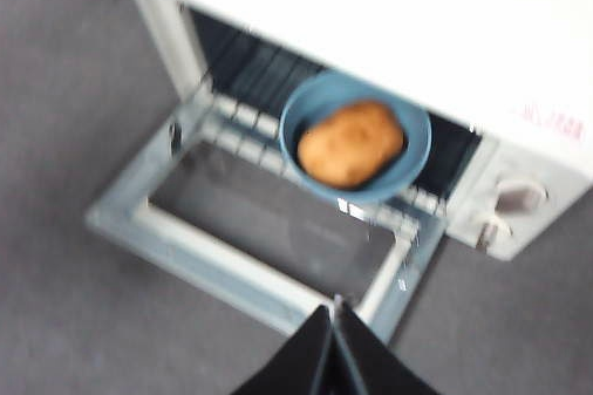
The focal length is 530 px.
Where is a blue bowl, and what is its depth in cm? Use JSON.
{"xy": [329, 90], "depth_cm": 43.2}
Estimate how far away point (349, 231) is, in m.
0.529
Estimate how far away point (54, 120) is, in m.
0.562
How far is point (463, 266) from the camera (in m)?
0.519
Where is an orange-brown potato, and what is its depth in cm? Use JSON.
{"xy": [345, 149], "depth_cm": 40.2}
